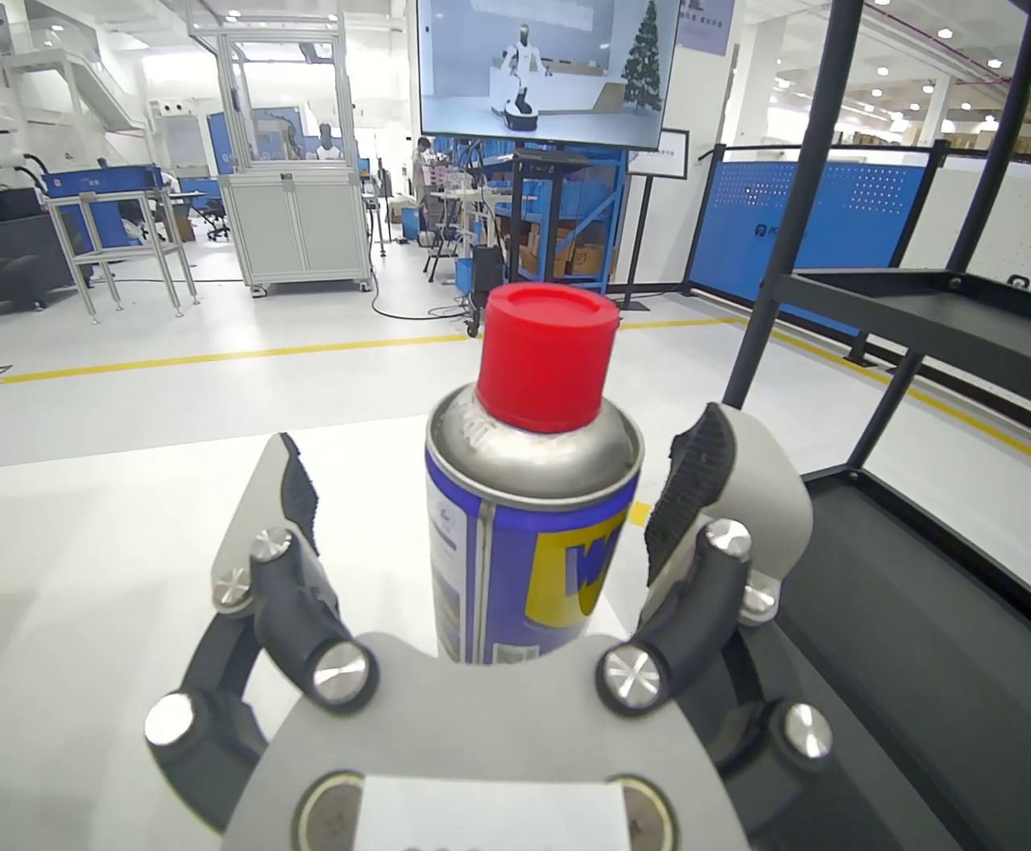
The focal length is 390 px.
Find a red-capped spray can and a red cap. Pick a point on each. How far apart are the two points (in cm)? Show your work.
Red-capped spray can: at (532, 484), depth ~ 9.3 cm
Red cap: at (548, 363), depth ~ 8.9 cm
Gap across the image ~ 2.9 cm
Depth gap = 9.3 - 8.9 = 0.4 cm
Straight-line distance = sqrt(gap across the image**2 + depth gap**2) = sqrt(2.9**2 + 0.4**2) = 2.9 cm
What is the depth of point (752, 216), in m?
2.625
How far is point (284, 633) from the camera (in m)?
0.064
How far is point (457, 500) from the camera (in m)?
0.099
